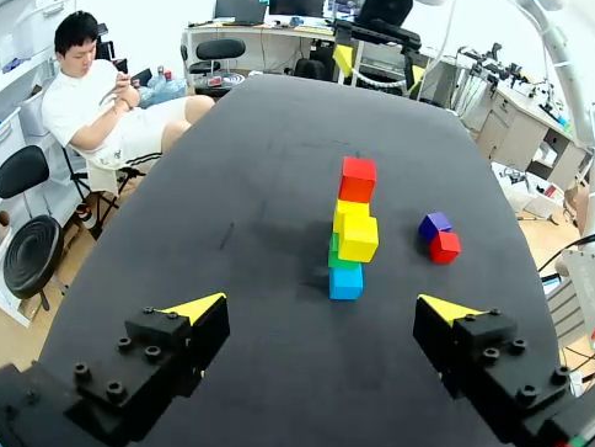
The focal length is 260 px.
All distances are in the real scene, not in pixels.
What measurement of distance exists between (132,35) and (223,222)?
95.44 inches

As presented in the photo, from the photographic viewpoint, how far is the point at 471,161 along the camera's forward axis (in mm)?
492

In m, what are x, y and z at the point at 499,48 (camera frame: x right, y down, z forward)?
(1.785, -1.543, 1.372)

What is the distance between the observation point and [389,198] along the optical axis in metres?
0.384

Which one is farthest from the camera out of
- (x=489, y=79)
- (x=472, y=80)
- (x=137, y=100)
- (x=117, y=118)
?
(x=472, y=80)

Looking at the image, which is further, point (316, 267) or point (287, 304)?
point (316, 267)

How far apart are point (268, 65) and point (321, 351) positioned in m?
3.057

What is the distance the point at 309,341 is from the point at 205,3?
3510mm

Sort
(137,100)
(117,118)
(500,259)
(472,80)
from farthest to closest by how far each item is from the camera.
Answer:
(472,80), (137,100), (117,118), (500,259)

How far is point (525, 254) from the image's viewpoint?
319 mm

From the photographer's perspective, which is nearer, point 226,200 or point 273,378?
point 273,378

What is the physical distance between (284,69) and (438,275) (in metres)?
2.944

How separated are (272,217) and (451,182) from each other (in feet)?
1.131

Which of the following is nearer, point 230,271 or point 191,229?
point 230,271

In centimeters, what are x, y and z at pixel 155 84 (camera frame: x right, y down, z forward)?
(-119.0, -109.0, 165.7)

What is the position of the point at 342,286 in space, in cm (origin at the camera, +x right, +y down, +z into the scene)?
(4.4, 6.3, 25.0)

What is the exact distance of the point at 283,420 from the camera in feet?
0.603

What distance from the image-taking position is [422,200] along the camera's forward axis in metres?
0.389

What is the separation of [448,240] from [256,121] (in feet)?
1.419

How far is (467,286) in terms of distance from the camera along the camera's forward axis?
0.284m

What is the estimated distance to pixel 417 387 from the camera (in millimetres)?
203

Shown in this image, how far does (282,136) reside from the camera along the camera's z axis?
18.92 inches

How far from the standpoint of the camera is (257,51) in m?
2.448
